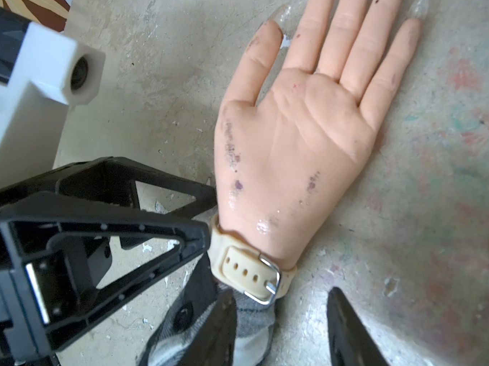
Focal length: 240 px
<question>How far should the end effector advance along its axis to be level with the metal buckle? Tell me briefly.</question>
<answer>Around 20 mm to go.</answer>
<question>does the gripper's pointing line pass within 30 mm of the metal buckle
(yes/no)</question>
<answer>Yes.</answer>
